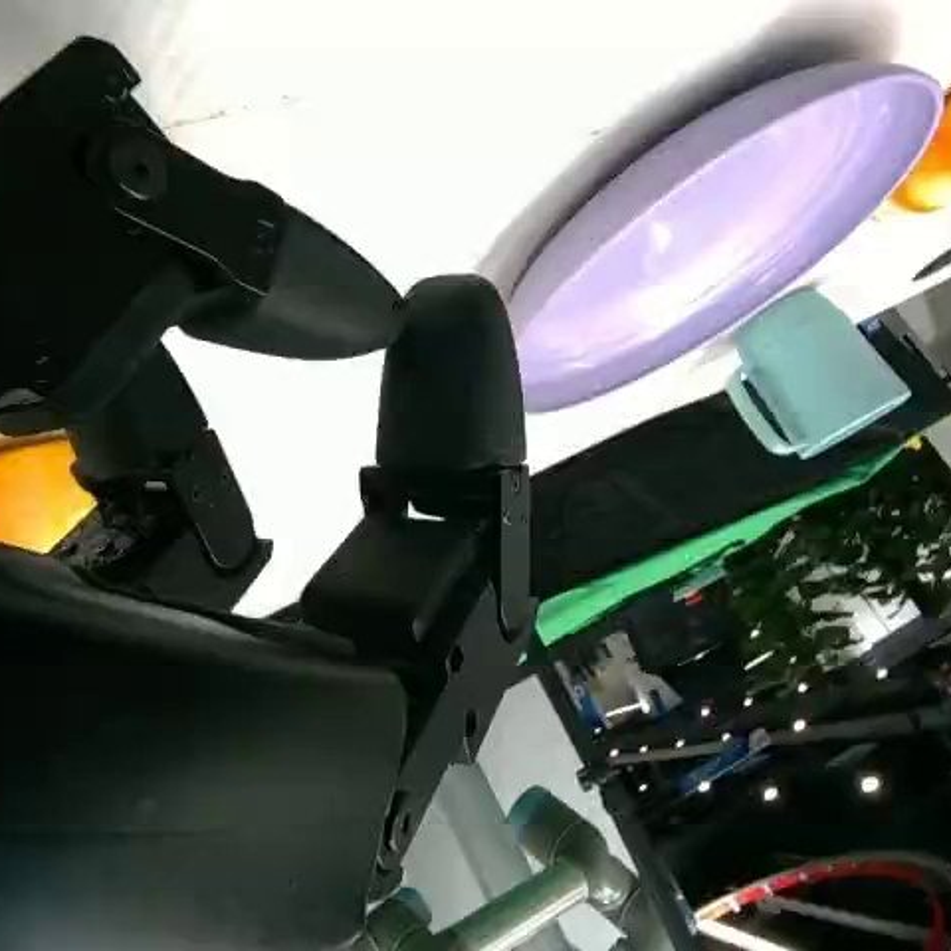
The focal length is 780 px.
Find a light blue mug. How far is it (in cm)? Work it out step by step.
Location: (809, 385)
Opposite edges: (741, 416), (863, 335)
Size in the image = √((863 - 741)² + (416 - 335)²) = 146 px
Physical size ≈ 9.3 cm
Distance from the camera = focal length × physical size / size in the image = 780 × 9.3 / 146 = 49.7 cm
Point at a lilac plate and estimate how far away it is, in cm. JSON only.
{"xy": [757, 189], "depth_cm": 32.3}
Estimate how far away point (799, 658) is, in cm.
396.3
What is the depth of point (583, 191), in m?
0.259
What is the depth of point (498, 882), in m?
1.408
